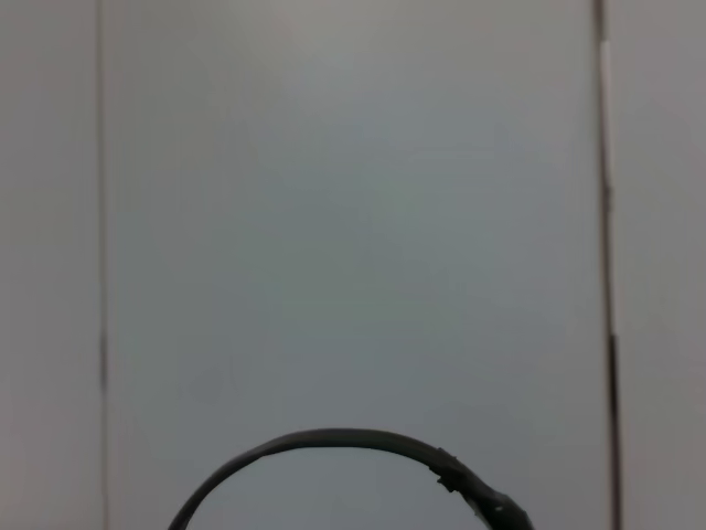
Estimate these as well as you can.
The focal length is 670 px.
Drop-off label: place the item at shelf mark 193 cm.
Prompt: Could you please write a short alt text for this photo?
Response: A dark, curved cable-like object arches in front of a plain grey panelled surface.

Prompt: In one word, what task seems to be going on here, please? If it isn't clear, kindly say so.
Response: Unclear

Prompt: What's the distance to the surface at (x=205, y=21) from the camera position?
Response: Depth: 19.7 inches.

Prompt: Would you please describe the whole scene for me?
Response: The view is mostly filled by a plain, pale grey surface divided by vertical seams on the left and right. A dark, curved strip that looks like a cable rises into view at the bottom, with a rougher, lumpy section on its right side. The lighting is dim, and nothing else stands out.

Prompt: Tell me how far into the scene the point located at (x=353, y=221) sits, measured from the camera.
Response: Roughly 17.4 inches from the viewpoint.

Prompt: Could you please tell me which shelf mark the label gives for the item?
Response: 193 cm

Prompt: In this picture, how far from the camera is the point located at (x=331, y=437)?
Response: 17.7 inches or so.

